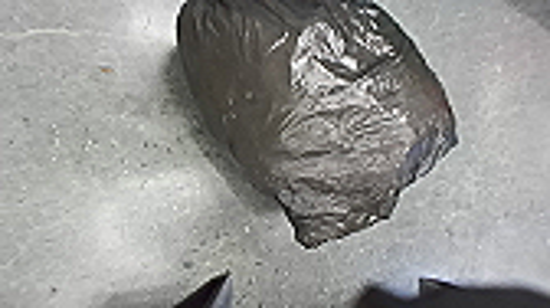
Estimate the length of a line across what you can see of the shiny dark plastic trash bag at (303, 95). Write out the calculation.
Actual size ≈ 23.5 cm
Edges: (233, 152), (394, 23)
Size in pixels = √((394 − 233)² + (152 − 23)²) = 206 px
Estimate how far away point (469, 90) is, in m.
0.760
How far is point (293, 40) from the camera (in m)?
0.290
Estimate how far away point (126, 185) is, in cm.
41.6
